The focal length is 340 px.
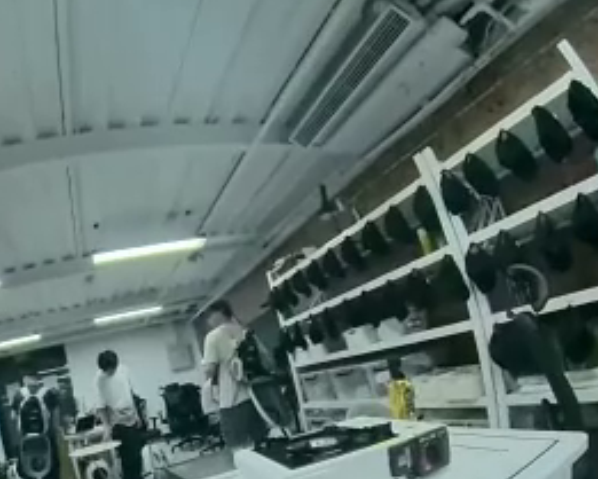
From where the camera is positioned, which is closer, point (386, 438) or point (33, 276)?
point (386, 438)

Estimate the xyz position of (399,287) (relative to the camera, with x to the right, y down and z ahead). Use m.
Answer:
(0.671, 0.289, 2.484)

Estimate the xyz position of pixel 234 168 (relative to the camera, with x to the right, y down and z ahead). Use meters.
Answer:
(-0.579, -0.693, 3.534)

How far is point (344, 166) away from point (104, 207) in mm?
2363

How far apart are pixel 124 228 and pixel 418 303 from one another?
301.8 cm

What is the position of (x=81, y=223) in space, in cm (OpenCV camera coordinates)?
(-213.0, -30.5, 320.5)

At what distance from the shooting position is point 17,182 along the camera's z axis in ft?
7.454

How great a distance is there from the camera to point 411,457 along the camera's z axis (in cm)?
54.0

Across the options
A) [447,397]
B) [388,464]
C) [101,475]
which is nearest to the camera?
[388,464]

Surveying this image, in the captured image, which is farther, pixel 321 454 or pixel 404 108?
pixel 404 108

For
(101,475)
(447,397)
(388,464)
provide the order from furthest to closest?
(101,475) > (447,397) > (388,464)

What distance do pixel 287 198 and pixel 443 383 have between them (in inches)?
114.40

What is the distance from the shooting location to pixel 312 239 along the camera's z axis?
13.920 ft

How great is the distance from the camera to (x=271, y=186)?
4.182 meters

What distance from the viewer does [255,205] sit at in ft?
14.618

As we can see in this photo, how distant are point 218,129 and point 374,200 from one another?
4.991 ft

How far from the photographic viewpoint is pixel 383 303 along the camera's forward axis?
101.77 inches

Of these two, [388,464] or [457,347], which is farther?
[457,347]

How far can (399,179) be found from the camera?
10.803ft

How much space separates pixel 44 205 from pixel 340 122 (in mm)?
2550

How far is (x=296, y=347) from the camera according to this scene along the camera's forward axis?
11.253 ft

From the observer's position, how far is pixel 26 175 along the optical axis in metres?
2.279

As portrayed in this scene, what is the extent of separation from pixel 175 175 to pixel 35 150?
4.477 feet
